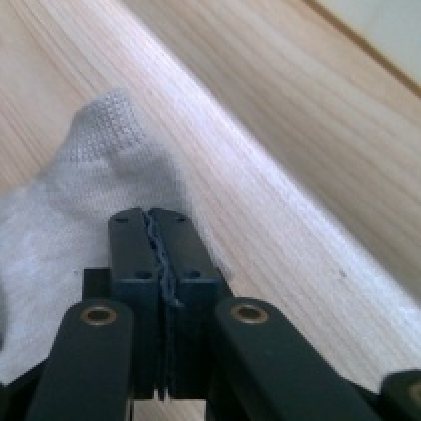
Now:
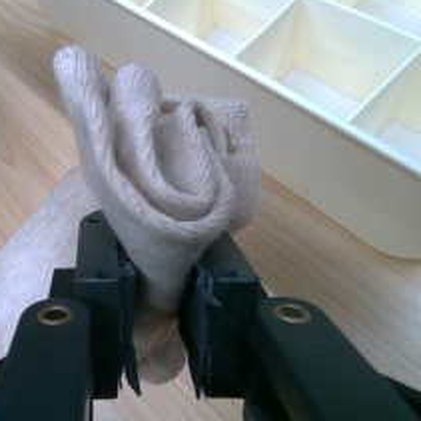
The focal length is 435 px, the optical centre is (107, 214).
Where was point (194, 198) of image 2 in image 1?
moved
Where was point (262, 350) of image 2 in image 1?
on the gripper
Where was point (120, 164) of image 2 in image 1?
moved
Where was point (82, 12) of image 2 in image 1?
out of view
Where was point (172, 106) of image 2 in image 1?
moved
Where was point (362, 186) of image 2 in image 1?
out of view
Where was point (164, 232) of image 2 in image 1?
moved
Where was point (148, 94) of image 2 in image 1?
moved
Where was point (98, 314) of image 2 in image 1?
on the gripper
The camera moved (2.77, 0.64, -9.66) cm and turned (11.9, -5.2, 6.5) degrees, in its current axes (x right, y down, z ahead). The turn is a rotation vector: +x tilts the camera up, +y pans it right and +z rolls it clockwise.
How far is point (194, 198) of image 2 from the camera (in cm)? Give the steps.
In image 1: it moved, so can't triangulate
Estimated depth ≈ 8.0 cm
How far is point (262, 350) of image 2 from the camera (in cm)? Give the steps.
In image 1: it moves with the camera, so can't triangulate
Estimated depth ≈ 6.8 cm
